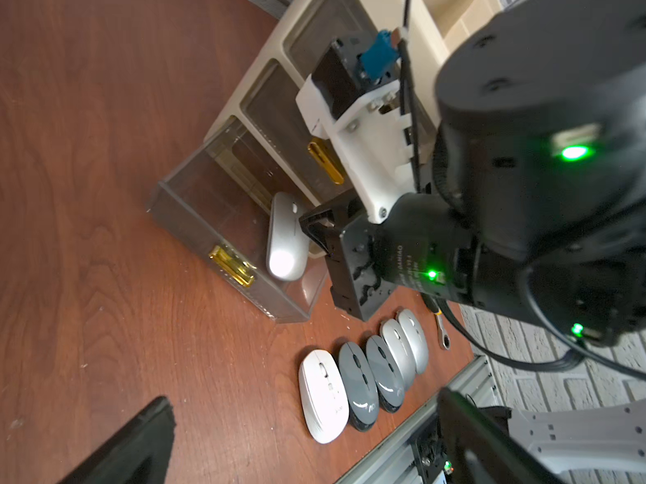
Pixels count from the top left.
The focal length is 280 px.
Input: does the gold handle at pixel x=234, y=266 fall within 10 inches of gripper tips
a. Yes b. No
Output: a
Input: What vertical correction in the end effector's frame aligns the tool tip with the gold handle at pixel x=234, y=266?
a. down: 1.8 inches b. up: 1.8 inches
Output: a
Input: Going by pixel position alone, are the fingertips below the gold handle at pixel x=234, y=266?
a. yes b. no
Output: a
